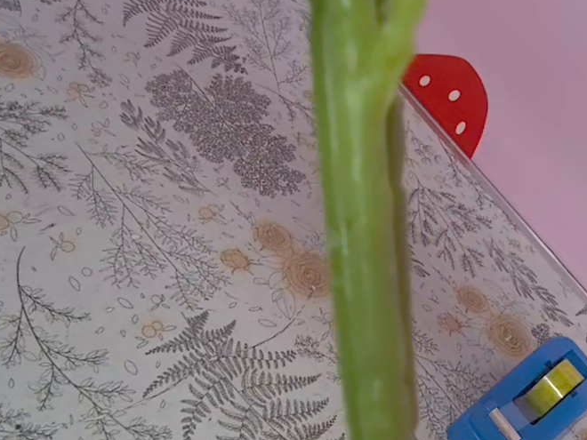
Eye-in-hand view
When you look at this photo, can you tell me which of the two, the surface at (573, 381) or the surface at (174, 70), is positioned farther away from the camera that took it? Reply in plain English. It would be the surface at (174, 70).
Need depth of the surface at (497, 334) from the camera. A rough figure will do. Reply in plain English. 472 mm from the camera.
distance camera the surface at (95, 322)
A rough figure will do. Reply in plain English. Roughly 398 mm from the viewpoint.
